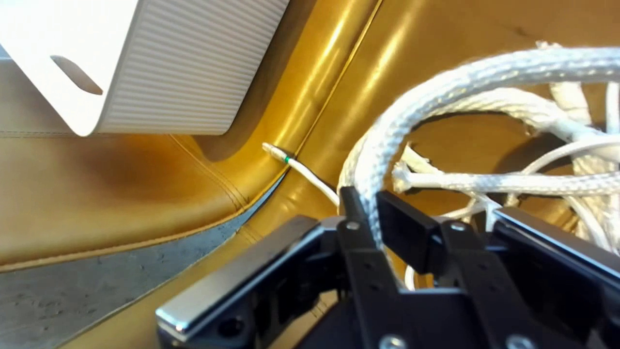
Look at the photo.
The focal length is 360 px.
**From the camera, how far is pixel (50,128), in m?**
0.381 meters.

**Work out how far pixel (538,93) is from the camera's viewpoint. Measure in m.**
0.255 meters.

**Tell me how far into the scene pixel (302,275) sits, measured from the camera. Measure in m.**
0.117 meters.

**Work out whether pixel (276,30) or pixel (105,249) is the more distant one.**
Pixel (276,30).

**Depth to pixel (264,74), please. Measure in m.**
0.385 meters.

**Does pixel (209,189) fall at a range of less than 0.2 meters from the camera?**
No.

